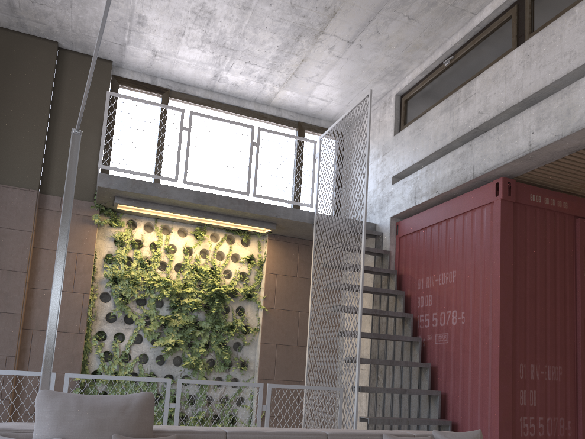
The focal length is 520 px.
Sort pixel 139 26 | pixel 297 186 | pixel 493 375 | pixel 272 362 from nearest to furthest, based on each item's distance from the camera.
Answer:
pixel 493 375 → pixel 139 26 → pixel 272 362 → pixel 297 186

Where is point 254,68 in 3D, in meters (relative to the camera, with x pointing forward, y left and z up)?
(7.37, 0.52, 1.99)

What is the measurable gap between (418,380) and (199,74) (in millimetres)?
5036

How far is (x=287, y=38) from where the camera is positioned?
6704 millimetres

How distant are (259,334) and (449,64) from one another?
420 cm

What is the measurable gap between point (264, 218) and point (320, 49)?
219cm

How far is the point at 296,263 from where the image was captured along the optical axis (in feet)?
25.0

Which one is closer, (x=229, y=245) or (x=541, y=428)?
(x=541, y=428)

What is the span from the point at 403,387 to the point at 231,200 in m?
3.11

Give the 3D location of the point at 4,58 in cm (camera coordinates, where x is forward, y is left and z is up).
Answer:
(677, 354, 194)

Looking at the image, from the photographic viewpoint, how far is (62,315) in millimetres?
6323

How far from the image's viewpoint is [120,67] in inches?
297

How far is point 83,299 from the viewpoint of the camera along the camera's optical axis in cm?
646

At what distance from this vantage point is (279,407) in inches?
275

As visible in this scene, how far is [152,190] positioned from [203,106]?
2.10 meters

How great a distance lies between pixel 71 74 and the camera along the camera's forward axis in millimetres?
7148

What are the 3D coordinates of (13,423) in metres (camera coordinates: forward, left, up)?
(2.57, 1.45, -1.05)

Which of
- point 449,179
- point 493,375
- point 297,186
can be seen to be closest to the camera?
point 493,375

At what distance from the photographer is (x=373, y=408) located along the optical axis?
649 cm

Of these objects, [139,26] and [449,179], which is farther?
[139,26]

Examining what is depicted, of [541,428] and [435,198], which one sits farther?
[435,198]

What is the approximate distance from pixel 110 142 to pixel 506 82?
4923 mm

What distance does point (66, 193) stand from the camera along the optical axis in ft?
11.9
